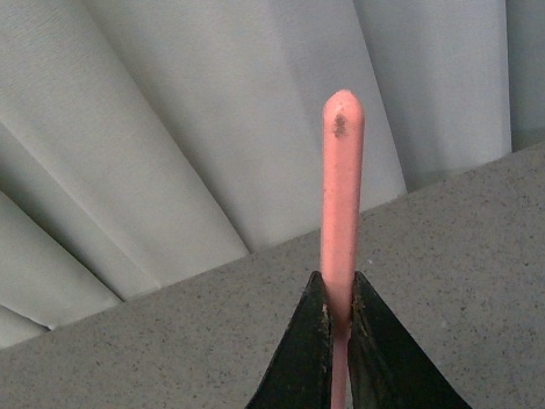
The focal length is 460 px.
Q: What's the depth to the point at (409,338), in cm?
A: Close to 7.8 cm.
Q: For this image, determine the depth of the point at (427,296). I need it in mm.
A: That's 369 mm.
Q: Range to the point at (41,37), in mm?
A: I'd estimate 279 mm.
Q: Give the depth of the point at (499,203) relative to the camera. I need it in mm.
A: Maybe 401 mm.
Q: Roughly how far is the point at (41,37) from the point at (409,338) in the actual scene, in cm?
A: Approximately 28.7 cm.
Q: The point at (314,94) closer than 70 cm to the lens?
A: yes
